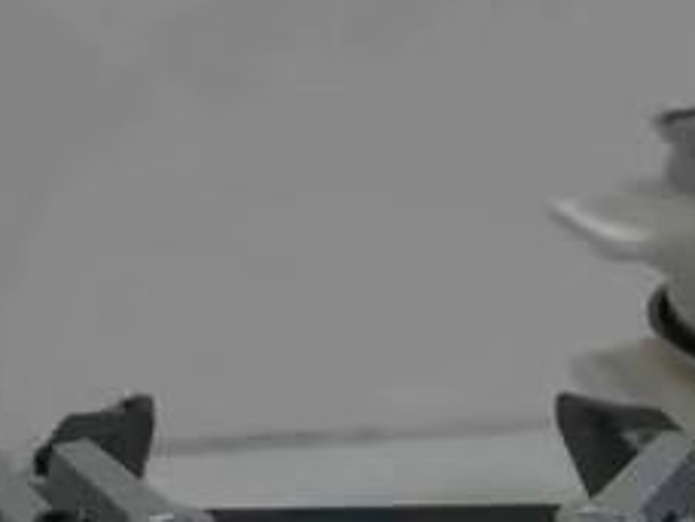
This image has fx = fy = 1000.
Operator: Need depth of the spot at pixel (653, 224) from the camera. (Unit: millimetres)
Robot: 302 mm
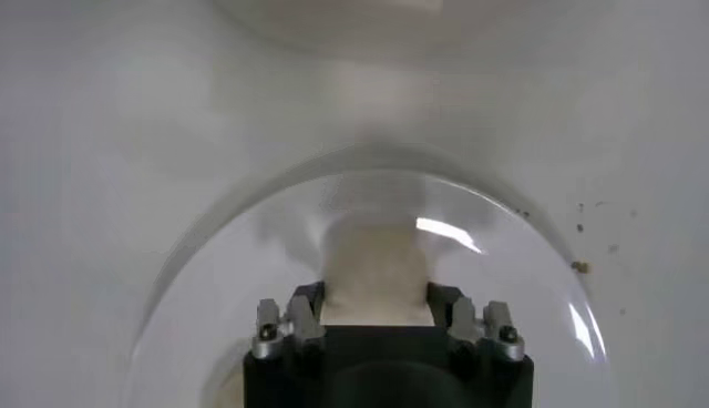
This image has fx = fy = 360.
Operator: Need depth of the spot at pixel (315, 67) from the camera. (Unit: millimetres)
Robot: 264 mm
